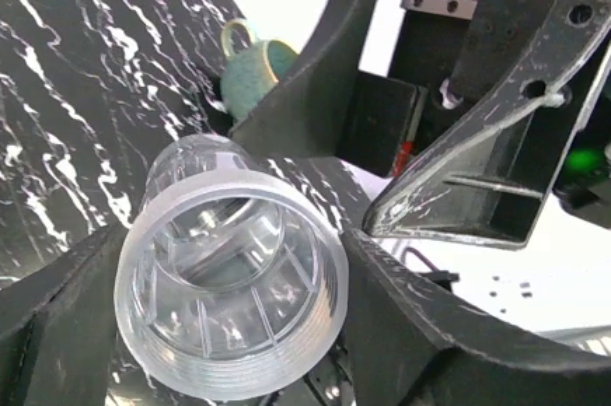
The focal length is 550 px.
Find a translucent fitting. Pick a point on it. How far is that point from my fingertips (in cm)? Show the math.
Where the fingertips would meet: pixel (230, 241), depth ≈ 14.9 cm
Translucent fitting: pixel (230, 290), depth ≈ 16.0 cm
Ahead = object depth - fingertip depth = 16.0 - 14.9 = 1.1 cm
Right of the fingertips ≈ 0.0 cm
Down from the fingertips ≈ 1.6 cm
Straight-line distance = sqrt(ahead^2 + right^2 + down^2) = sqrt(1.1^2 + 0.0^2 + 1.6^2) = 1.9 cm
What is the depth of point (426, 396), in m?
0.084
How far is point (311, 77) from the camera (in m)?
0.270
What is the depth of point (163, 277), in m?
0.153
